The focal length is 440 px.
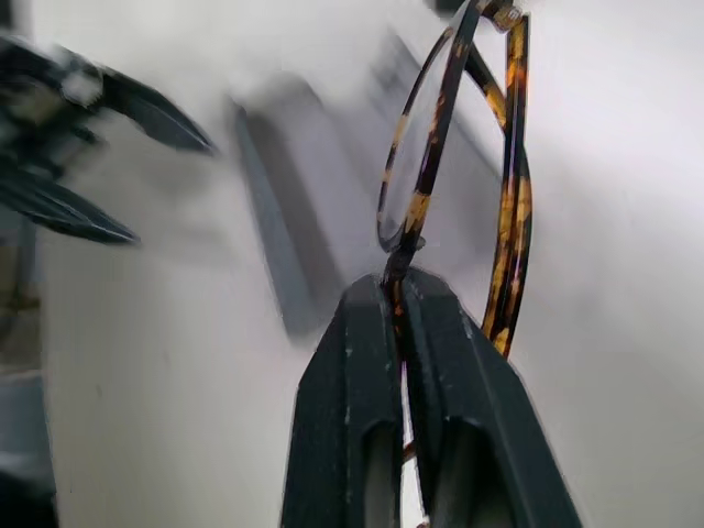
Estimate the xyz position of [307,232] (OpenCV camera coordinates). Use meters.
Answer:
(-0.023, -0.018, 0.245)

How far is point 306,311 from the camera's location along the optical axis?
21.7 centimetres

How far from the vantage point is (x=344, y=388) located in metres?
0.062

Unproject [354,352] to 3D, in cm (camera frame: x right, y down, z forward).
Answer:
(0.1, 1.4, 6.7)

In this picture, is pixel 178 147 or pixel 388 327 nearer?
pixel 388 327

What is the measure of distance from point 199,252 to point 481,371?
0.708 feet

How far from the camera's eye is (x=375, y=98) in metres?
0.296

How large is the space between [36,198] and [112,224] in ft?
0.108

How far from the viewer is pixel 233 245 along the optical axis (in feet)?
0.818

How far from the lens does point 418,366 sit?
6.7cm

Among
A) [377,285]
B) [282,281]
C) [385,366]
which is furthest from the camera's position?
[282,281]

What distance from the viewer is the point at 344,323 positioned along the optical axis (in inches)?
2.92

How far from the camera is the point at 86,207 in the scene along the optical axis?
0.202 m

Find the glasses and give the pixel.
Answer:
(419, 207)

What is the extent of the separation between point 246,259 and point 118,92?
0.114 meters

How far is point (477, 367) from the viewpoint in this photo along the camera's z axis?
6.4cm

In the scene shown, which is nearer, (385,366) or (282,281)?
(385,366)

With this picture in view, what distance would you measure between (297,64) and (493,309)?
30.0 centimetres
